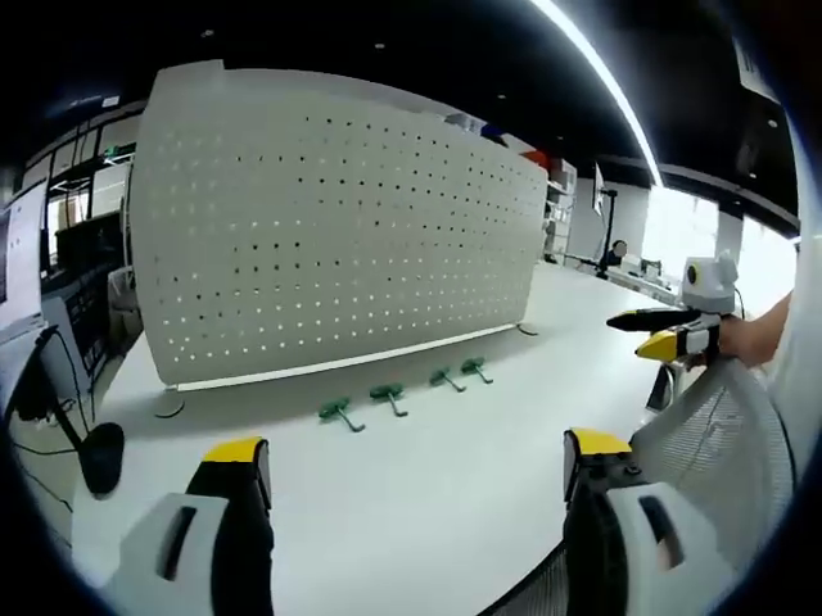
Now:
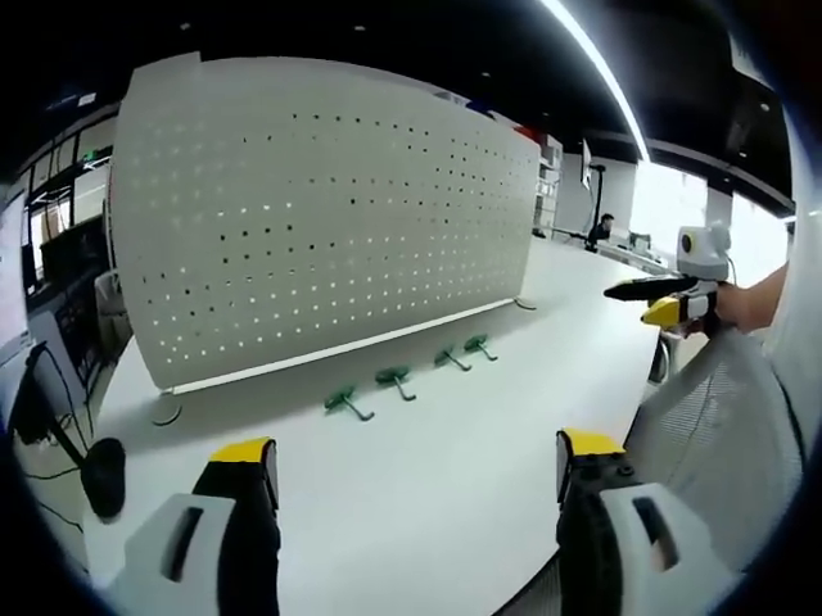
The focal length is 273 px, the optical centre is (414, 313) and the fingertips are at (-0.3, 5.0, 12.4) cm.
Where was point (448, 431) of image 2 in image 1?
[438, 448]
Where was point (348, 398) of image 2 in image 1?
[343, 410]
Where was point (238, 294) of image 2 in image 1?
[246, 303]
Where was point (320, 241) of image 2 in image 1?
[326, 259]
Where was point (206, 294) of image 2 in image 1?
[215, 300]
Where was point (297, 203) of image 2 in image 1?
[306, 221]
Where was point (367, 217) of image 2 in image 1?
[373, 239]
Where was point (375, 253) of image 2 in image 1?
[379, 273]
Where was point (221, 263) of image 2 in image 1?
[232, 273]
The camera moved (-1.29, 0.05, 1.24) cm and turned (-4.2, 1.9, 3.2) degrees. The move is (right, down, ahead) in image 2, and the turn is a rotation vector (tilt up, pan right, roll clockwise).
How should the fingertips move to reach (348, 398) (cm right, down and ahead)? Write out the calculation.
In image 1: (343, 410)
Lens distortion: small
With the camera's turn undone = (343, 410) rotated by (4.2, -1.9, -3.2) degrees = (340, 393)
Parallax in x = 340 − 348 = -8 px, too small to triangulate
Depth ≈ 29.2 cm
Right of the camera ≈ -7.4 cm
Down from the camera ≈ 9.7 cm
From the fingertips = (right, down, depth) − fingertips = (-7.4, 9.7, 29.2) − (-0.3, 5.0, 12.4) = (-7.1, 4.7, 16.8) cm
If I closed now, would that point be between the fingertips? no
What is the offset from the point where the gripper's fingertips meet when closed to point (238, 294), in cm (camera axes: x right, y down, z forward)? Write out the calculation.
In image 1: (246, 303)
Lens distortion: too large to triangulate
Depth ≈ 26.0 cm
Right of the camera ≈ -19.9 cm
Down from the camera ≈ -2.1 cm
From the fingertips = (right, down, depth) − fingertips = (-19.9, -2.1, 26.0) − (-0.3, 5.0, 12.4) = (-19.6, -7.1, 13.6) cm
If I closed now, would that point be between the fingertips? no
